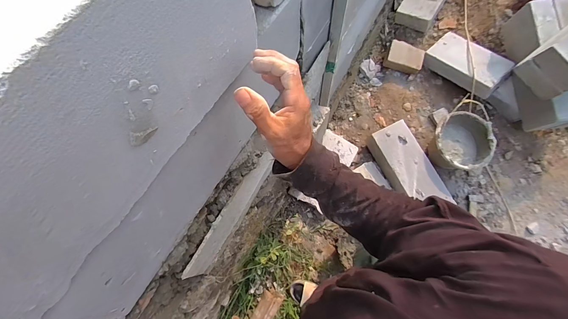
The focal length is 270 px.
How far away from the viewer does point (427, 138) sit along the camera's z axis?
4.741ft

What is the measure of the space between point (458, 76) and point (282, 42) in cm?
132.4

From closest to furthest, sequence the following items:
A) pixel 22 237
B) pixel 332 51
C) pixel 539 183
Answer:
pixel 22 237, pixel 332 51, pixel 539 183

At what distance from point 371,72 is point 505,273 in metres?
1.512

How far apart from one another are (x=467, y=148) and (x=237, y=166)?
1245 millimetres

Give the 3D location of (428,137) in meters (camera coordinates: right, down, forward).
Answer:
(0.774, -0.119, 1.438)

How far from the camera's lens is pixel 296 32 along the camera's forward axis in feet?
1.731

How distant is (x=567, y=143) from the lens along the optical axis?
141.4 cm

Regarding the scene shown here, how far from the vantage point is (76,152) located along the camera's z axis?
0.699 ft

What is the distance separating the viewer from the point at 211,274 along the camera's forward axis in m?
0.726

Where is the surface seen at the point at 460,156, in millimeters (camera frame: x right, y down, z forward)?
(859, -15, 1301)

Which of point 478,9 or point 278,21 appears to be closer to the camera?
point 278,21

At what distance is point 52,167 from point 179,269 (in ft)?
1.357

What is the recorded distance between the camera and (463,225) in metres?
0.268

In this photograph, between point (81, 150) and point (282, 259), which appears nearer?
point (81, 150)

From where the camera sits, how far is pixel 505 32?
1.473 meters

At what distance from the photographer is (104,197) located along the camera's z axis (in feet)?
0.879

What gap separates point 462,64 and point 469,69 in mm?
55

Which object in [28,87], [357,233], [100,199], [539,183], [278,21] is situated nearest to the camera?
[28,87]

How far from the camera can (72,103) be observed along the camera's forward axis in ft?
0.625

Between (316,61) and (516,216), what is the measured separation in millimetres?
1357

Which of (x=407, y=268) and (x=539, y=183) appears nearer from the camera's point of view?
(x=407, y=268)

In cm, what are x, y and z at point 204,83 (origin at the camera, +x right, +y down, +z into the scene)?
(-9.4, -9.0, 32.0)
